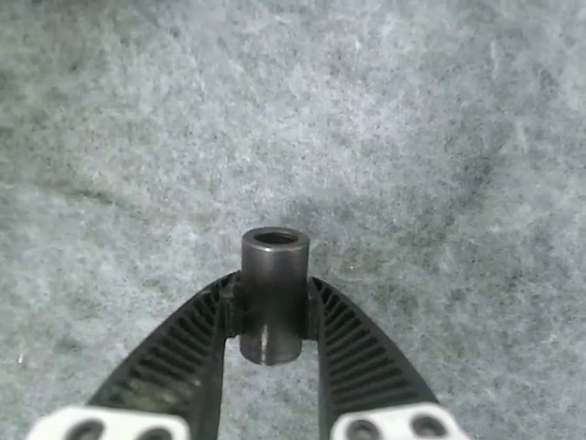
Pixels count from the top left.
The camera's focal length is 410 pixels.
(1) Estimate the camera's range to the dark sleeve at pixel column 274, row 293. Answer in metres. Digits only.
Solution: 0.116
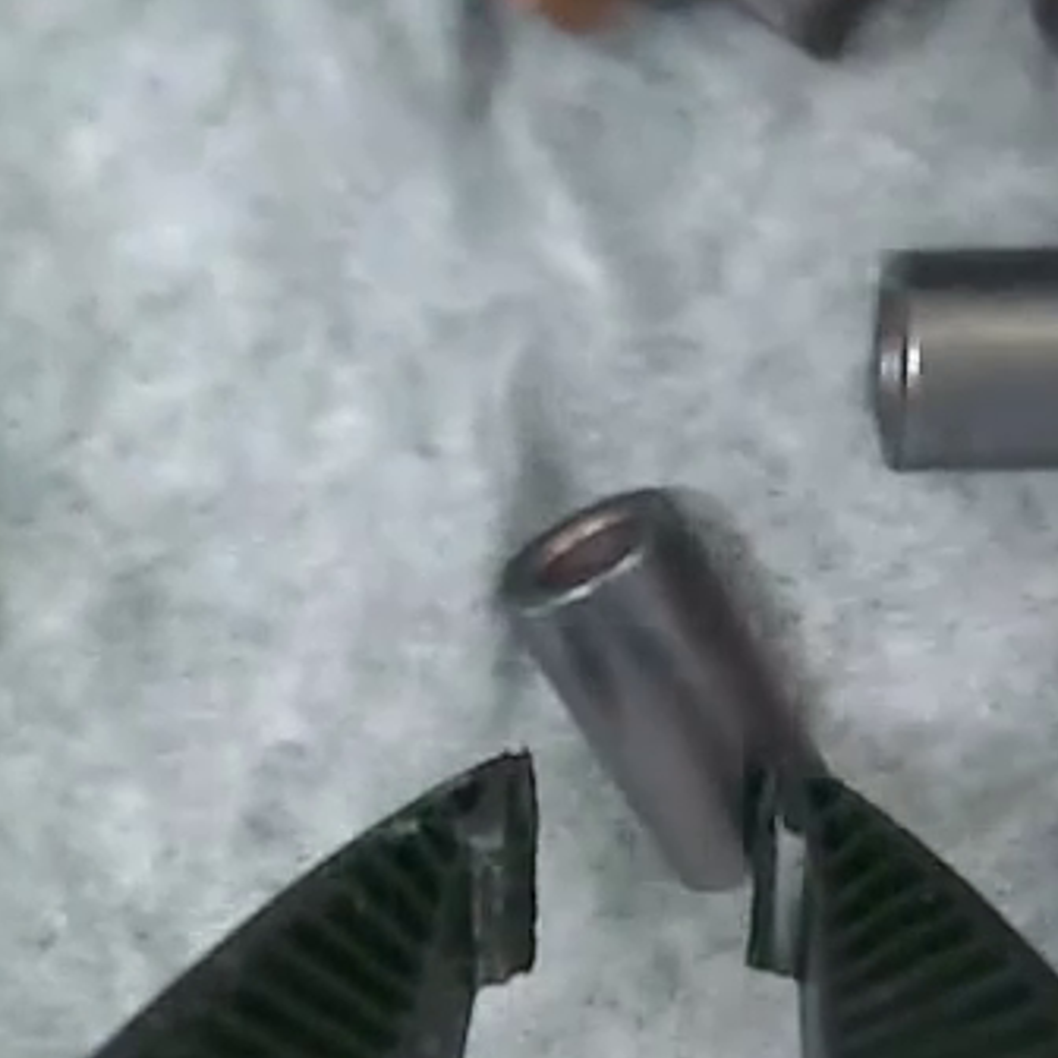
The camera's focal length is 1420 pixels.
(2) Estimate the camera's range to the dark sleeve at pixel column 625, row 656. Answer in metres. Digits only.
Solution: 0.132
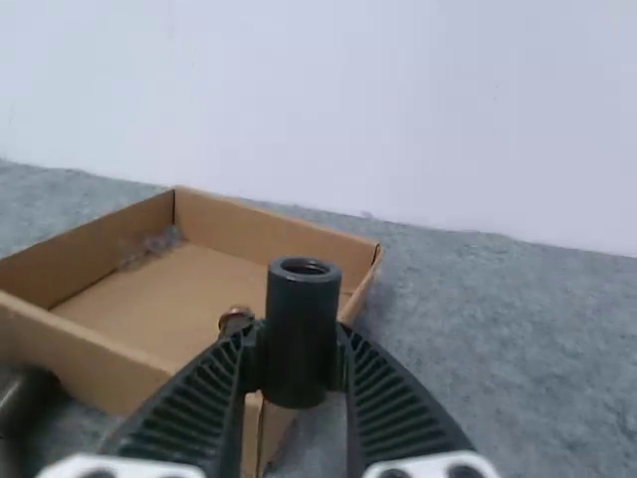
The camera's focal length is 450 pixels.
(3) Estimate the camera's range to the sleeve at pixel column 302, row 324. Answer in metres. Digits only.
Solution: 0.113
